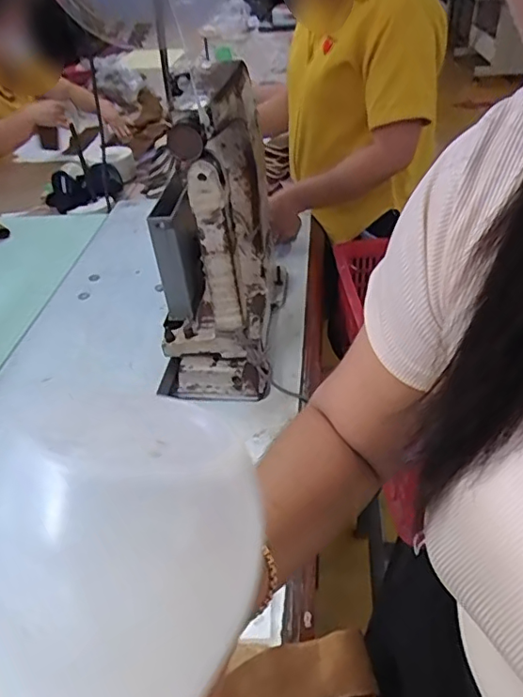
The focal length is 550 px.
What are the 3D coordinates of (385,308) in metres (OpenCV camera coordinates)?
(0.069, -0.022, 0.309)

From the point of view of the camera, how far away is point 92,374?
2.934ft

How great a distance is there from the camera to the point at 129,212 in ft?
4.354

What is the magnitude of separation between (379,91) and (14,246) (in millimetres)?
867

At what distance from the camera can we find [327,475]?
0.344 m

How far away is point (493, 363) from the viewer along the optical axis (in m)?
0.221

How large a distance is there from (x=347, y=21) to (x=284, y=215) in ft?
1.197

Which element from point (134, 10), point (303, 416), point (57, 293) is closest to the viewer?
point (303, 416)

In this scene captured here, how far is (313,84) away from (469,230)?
3.078 feet

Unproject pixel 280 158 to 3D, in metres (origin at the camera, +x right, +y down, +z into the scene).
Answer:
(0.051, -0.505, 1.458)

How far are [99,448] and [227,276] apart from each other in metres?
0.323

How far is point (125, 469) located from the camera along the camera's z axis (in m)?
0.764

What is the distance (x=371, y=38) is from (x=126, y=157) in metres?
0.823

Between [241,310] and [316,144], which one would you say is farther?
[316,144]

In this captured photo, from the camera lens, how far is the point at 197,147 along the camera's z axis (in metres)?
0.646

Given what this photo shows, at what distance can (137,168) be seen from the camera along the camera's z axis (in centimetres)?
158.1

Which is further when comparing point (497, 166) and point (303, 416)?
point (303, 416)

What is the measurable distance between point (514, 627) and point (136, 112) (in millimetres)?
2142

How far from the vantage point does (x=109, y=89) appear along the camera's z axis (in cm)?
197.5

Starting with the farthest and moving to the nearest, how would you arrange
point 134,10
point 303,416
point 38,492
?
point 38,492, point 134,10, point 303,416

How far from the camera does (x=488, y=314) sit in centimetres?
22.1

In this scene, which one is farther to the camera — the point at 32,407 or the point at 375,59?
the point at 375,59

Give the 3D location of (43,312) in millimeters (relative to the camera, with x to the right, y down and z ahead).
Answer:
(-414, -69, 1044)
